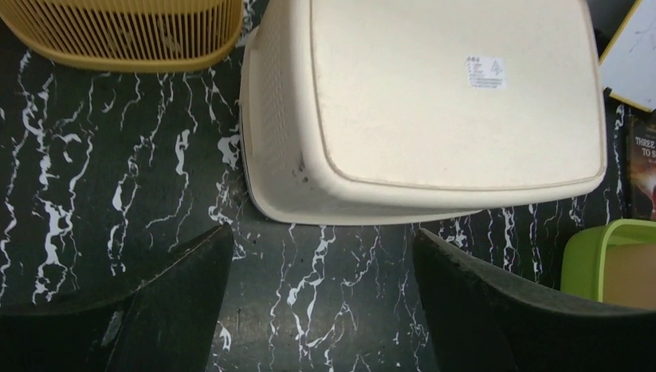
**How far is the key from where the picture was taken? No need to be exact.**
I don't see a key.

**The point at (494,297) and the white sticker @ (483,72): distance? No need to be exact.**
286 millimetres.

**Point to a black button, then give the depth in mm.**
I don't see any black button in this image.

**How far back from the lens is the dark book? No need to be exact.**
688 millimetres.

